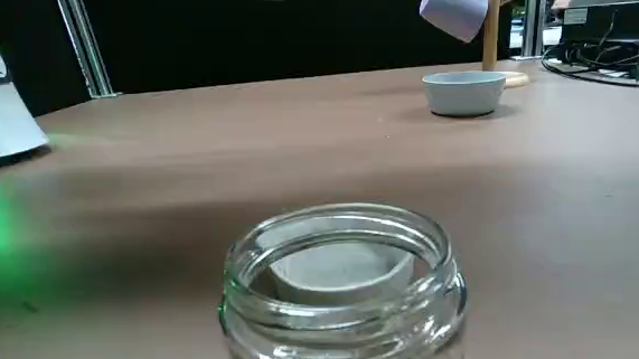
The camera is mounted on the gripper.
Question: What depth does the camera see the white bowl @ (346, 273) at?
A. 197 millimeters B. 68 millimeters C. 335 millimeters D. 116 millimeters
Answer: A

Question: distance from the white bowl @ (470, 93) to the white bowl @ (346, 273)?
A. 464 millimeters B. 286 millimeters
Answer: A

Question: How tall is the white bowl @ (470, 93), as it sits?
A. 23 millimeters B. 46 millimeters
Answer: B

